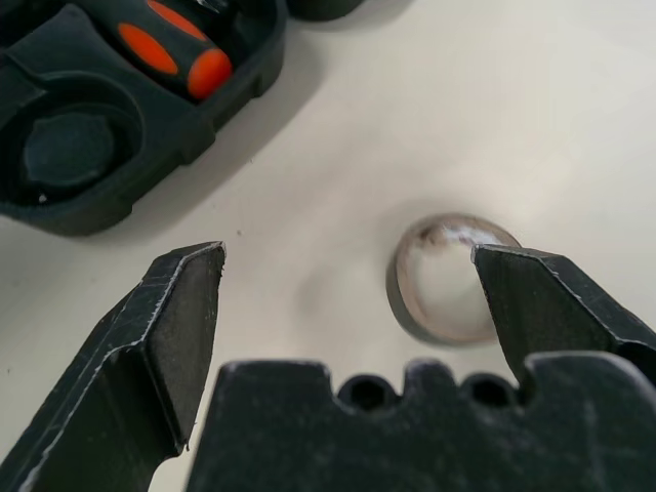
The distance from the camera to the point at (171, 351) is 6.5 cm.
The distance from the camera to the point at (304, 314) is 15.1 cm.
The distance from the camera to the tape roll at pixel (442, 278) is 15.3 cm.
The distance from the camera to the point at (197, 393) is 7.5 cm.
